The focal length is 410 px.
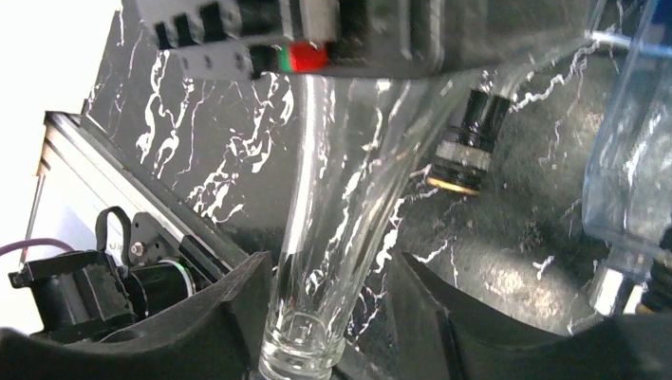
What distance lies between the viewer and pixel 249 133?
368 millimetres

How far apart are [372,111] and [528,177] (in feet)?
0.57

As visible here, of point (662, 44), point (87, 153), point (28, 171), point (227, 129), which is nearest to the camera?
point (662, 44)

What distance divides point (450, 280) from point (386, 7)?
243 millimetres

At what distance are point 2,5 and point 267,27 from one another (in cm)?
54.1

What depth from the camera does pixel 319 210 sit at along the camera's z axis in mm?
129

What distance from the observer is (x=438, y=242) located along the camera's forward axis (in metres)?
0.28

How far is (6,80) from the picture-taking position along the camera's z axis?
0.48 metres

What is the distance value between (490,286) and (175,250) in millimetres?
311

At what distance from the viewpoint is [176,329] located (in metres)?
0.08

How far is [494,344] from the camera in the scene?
62 mm

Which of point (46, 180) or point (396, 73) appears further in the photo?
point (46, 180)

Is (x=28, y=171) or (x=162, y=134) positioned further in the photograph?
(x=28, y=171)

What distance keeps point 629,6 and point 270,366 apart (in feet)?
0.85

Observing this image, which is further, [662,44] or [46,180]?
[46,180]

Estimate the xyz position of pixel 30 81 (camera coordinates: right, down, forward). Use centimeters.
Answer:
(-37.4, -13.3, 50.5)

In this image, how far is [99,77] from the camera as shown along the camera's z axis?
49.0cm

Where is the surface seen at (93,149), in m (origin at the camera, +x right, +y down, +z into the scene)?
(-0.297, -0.050, 0.503)

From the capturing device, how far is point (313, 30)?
69 millimetres

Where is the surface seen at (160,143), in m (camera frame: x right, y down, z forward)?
(-0.183, -0.048, 0.432)

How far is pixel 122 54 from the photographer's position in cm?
46.4

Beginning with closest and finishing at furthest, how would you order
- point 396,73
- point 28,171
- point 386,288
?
point 396,73, point 386,288, point 28,171

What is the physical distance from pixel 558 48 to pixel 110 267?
339mm
